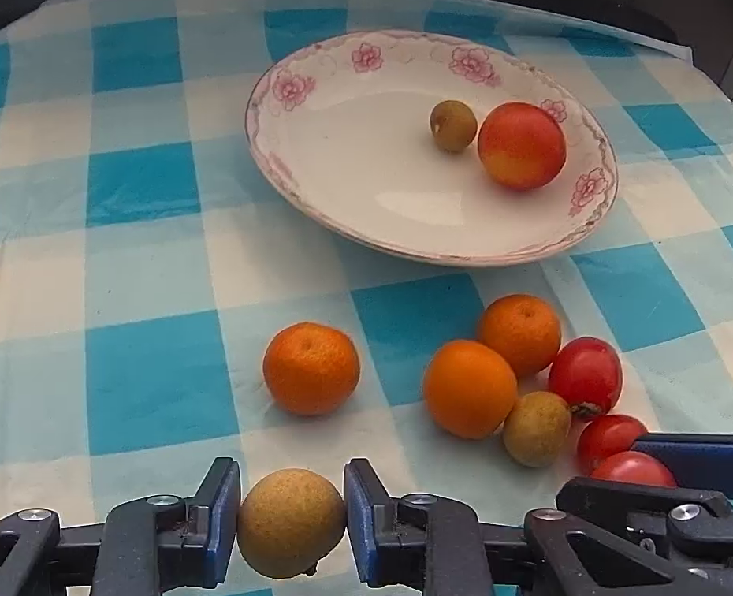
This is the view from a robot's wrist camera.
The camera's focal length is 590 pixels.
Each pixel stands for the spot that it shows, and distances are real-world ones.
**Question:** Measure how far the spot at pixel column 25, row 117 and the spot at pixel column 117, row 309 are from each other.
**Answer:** About 6.4 inches apart.

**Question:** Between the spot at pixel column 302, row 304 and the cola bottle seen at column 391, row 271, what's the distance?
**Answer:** No cola bottle in view, so I can't say.

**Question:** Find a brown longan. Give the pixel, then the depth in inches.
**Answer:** column 291, row 522, 5.0 inches

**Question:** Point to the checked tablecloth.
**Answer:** column 155, row 373

